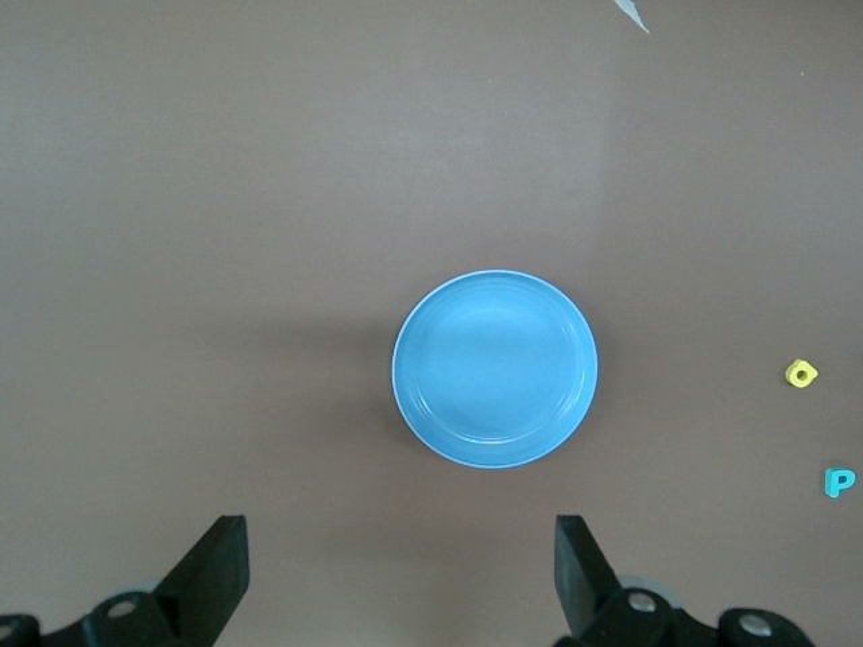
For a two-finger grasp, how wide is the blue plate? 196 mm
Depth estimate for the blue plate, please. 518 mm
